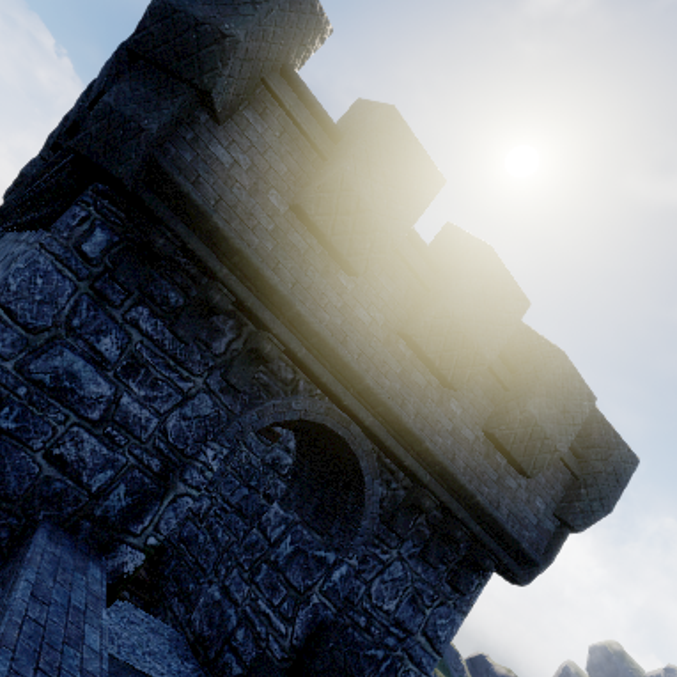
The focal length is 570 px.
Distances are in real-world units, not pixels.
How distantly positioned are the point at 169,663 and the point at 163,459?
3.46 metres

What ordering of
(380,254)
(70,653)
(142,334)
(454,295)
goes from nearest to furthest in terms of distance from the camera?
(70,653) → (142,334) → (380,254) → (454,295)

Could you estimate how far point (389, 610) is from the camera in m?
9.96

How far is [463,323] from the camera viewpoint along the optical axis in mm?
8457

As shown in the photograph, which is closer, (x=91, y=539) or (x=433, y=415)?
(x=91, y=539)

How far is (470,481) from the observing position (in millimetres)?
9854

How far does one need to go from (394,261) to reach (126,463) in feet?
14.9

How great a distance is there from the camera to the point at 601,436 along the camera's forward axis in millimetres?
11694

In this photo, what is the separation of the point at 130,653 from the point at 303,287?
550 cm

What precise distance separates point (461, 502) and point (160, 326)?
5925 millimetres

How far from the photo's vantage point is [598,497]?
446 inches

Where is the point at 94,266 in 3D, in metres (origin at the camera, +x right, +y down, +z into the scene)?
(-2.87, -0.85, 6.32)

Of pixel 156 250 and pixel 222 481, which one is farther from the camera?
pixel 222 481

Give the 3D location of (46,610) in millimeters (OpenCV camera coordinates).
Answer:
(-2444, 2269, 4612)

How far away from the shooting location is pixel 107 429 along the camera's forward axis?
22.1 ft

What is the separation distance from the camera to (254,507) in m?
13.7

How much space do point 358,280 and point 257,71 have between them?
3034 mm

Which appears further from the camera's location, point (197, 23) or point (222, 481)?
point (222, 481)

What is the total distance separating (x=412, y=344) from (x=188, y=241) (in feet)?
11.9

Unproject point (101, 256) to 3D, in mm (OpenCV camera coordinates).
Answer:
(-2802, -983, 6344)

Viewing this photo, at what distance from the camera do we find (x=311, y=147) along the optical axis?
23.5 feet

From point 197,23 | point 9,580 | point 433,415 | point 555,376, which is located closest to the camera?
point 9,580

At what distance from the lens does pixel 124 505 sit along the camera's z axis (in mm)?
7023
